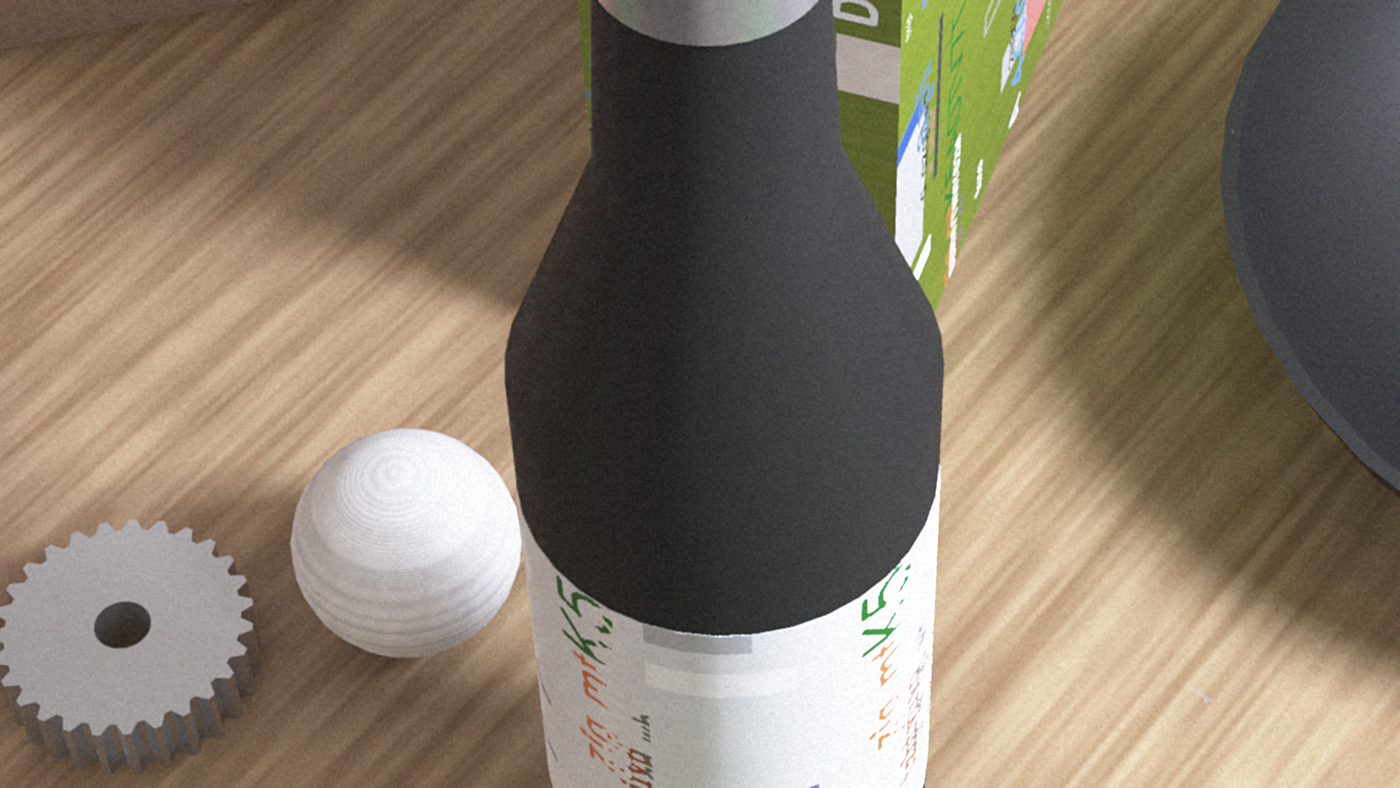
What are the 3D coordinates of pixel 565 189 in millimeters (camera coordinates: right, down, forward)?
(-26, -40, 669)

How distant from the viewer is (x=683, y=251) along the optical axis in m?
0.42

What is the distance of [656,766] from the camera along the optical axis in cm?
49.2

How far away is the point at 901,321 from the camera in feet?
1.47

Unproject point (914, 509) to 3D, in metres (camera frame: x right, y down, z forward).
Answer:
(0.029, 0.016, 0.465)

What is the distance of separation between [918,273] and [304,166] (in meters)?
0.13

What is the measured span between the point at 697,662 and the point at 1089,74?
0.825 feet

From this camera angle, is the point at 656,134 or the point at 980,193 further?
the point at 980,193

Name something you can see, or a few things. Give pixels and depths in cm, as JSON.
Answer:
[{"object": "gear", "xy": [144, 680], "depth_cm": 58.4}]

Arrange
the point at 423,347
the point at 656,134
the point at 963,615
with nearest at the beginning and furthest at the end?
1. the point at 656,134
2. the point at 963,615
3. the point at 423,347

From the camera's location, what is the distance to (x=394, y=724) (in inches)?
23.31

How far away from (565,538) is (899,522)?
45mm

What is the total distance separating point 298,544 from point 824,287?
17.8 cm

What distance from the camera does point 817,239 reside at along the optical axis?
42.7 cm

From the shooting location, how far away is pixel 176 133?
0.68 meters

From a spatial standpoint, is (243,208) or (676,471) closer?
(676,471)

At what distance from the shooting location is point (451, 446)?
585mm

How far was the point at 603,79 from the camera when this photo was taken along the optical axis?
0.41 meters
